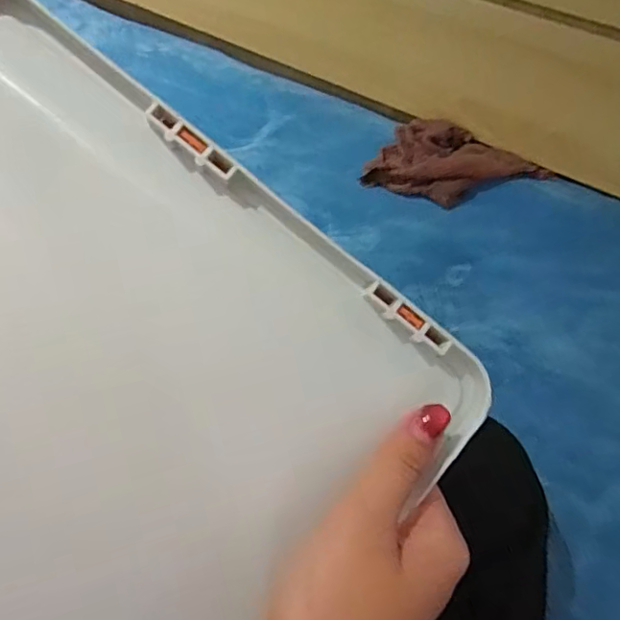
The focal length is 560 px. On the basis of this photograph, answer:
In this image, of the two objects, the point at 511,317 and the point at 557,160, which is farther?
the point at 557,160

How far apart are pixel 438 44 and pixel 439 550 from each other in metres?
0.71

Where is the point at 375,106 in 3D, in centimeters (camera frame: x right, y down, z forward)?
(9.7, -30.2, 83.5)

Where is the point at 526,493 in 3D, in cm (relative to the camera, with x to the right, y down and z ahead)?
(15.5, 13.2, 40.3)

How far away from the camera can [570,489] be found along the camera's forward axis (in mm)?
511

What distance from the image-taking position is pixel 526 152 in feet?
2.41

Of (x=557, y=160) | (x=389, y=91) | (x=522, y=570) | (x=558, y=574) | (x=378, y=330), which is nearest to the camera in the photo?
(x=378, y=330)

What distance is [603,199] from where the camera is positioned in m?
0.70

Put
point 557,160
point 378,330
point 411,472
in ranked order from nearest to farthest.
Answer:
point 411,472, point 378,330, point 557,160

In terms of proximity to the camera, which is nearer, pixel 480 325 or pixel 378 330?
pixel 378 330

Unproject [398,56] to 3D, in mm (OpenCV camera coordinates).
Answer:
(125, -357, 793)

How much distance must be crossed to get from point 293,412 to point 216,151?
0.11m

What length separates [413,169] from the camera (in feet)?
2.37

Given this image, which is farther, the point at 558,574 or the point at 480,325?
the point at 480,325

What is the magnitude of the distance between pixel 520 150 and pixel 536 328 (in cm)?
26.0

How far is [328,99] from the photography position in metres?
0.87

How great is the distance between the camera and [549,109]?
704mm

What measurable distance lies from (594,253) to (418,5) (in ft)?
1.29

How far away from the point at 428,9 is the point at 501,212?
284mm

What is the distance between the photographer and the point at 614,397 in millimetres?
565

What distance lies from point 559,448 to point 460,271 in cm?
23.1

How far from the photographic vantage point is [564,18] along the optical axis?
65.1 centimetres

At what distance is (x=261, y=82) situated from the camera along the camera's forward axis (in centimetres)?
89.2
